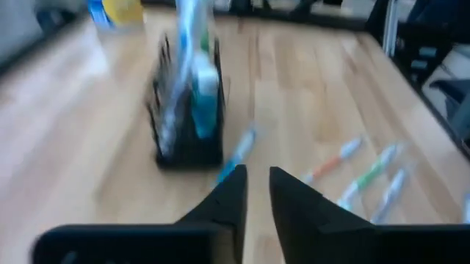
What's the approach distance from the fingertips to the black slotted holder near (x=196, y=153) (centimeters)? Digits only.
17.8

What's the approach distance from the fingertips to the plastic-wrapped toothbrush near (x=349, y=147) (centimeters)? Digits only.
25.7

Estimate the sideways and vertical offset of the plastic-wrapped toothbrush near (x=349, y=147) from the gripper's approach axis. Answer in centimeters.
right: 17.1, down: 9.5

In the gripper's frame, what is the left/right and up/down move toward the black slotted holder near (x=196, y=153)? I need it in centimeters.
left: 6.2, down: 7.0

